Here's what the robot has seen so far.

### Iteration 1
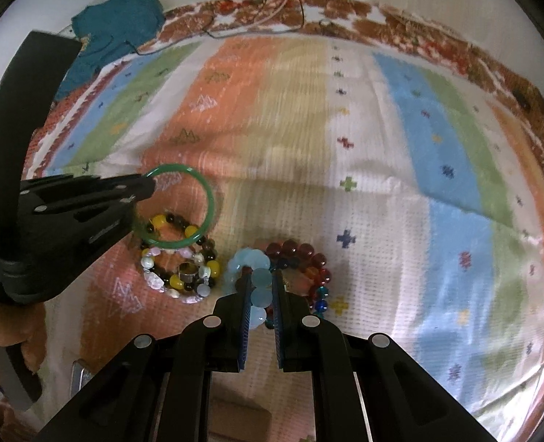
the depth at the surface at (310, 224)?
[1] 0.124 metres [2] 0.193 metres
2
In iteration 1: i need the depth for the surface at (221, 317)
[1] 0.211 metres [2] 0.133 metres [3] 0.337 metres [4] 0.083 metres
4

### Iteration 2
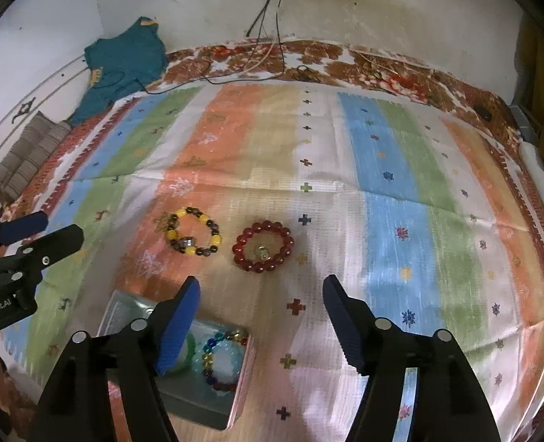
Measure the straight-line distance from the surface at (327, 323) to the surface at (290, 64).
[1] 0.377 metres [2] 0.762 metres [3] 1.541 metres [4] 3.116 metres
2
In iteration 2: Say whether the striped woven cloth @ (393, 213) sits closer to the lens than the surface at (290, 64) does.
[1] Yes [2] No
1
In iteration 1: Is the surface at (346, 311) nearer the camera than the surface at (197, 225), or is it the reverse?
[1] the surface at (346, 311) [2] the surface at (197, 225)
1

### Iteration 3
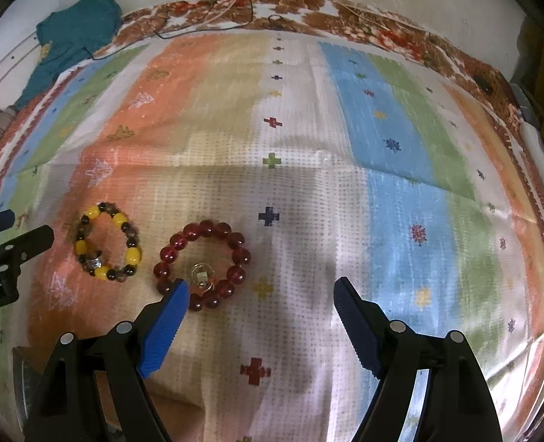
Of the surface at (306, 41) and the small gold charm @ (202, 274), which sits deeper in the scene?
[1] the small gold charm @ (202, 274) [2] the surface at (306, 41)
2
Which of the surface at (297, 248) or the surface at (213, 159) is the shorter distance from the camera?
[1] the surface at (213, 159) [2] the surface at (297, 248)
2
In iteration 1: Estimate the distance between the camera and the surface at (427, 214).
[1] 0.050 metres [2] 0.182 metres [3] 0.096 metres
2

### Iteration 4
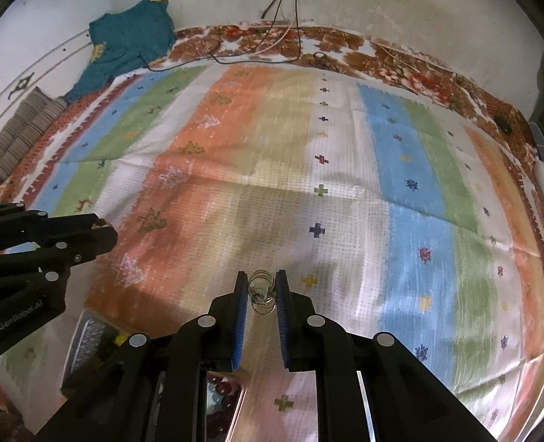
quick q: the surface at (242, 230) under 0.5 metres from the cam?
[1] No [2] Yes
2
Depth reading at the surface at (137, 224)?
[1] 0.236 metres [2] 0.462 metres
1
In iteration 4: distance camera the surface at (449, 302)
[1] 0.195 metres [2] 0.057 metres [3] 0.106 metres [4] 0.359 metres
1
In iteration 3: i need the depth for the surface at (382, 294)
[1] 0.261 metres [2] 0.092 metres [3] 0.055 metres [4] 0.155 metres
4
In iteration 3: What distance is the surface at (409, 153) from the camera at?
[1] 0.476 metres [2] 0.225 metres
2
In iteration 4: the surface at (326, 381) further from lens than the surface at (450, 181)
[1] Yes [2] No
2
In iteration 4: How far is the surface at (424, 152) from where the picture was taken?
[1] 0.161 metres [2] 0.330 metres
2
